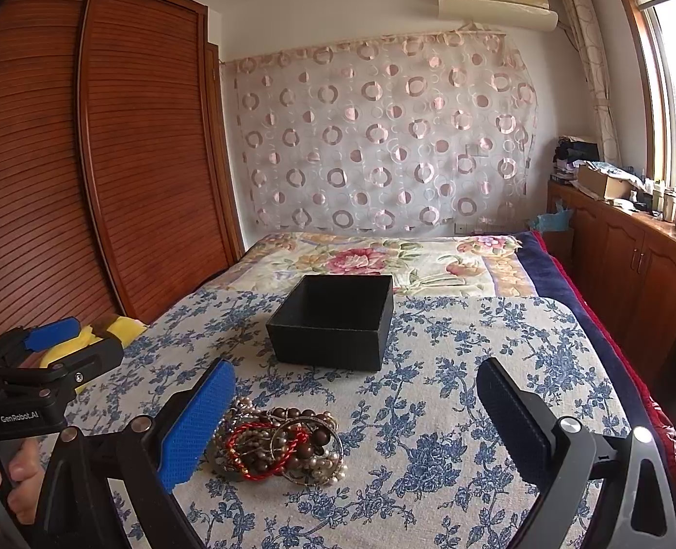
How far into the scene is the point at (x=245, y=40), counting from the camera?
Estimated at 179.1cm.
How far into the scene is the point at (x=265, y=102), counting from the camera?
Estimated at 199.2cm.
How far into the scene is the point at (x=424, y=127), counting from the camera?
Estimated at 184.2cm.
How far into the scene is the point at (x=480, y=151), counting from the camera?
Estimated at 179.6cm.
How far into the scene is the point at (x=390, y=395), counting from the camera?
Estimated at 28.1cm.
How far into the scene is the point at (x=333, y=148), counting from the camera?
Estimated at 205.3cm.
